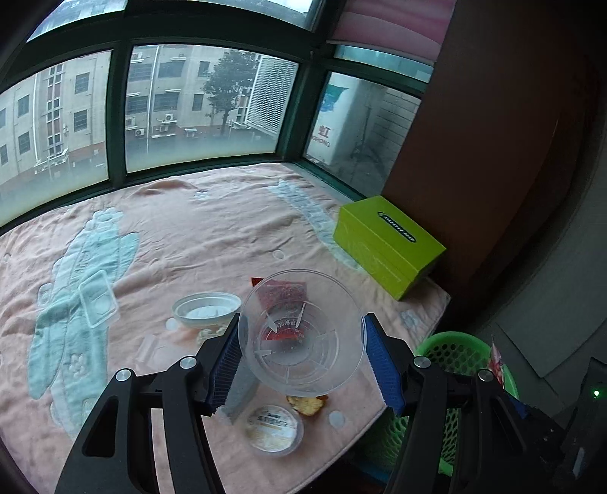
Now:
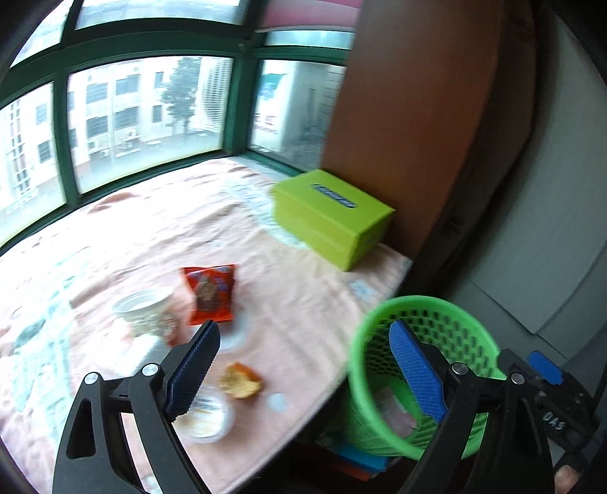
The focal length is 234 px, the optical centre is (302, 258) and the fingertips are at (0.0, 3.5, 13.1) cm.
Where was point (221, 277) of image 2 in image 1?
[293, 294]
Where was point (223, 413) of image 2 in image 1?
[292, 429]
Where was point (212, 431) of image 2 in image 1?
[280, 446]
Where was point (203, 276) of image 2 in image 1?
[275, 290]
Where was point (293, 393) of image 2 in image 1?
[350, 412]
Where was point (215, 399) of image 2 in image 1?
[284, 415]
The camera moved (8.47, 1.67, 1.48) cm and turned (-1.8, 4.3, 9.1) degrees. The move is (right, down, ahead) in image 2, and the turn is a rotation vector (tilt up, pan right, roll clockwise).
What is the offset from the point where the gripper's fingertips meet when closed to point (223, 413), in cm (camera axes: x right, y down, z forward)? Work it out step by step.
Same point in image 1: (292, 429)
Lens distortion: too large to triangulate
Depth by eye: about 19.5 cm
Right of the camera: about -8.3 cm
Down from the camera: about 16.1 cm
From the fingertips = (right, down, depth) - fingertips = (-8.3, 16.1, 19.5) - (0.0, 3.5, 13.1) = (-8.3, 12.6, 6.4) cm
If I closed now, would that point be between the fingertips? no
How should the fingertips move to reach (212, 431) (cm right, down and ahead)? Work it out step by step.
Same point in image 1: (280, 446)
Lens distortion: too large to triangulate
Depth by eye: about 18.0 cm
Right of the camera: about -9.4 cm
Down from the camera: about 17.8 cm
From the fingertips = (right, down, depth) - fingertips = (-9.4, 17.8, 18.0) - (0.0, 3.5, 13.1) = (-9.4, 14.3, 4.9) cm
If I closed now, would that point be between the fingertips? no
